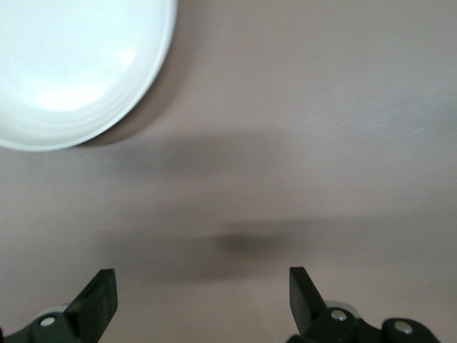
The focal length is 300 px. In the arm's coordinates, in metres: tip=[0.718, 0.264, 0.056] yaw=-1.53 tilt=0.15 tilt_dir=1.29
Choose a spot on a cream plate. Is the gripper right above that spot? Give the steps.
Cream plate: at (70, 58)
Where the gripper would land: (219, 238)
Offset right in the image ~ -0.110 m
Offset up in the image ~ 0.137 m
Image right, in the arm's axes = (cos(yaw), sin(yaw)) = (cos(-1.53), sin(-1.53)) = (0.041, -0.999)
Image up, in the arm's axes = (-sin(yaw), cos(yaw)) = (0.999, 0.041)
Move = offset right * image right + offset up * image up = -0.110 * (0.041, -0.999) + 0.137 * (0.999, 0.041) = (0.132, 0.116) m
Goal = tip + move = (0.718, 0.264) + (0.132, 0.116) = (0.850, 0.380) m
Length of the move = sqrt(0.132**2 + 0.116**2) = 0.176 m
Lined up (within 0.02 m)? 0.176 >= 0.02, so no
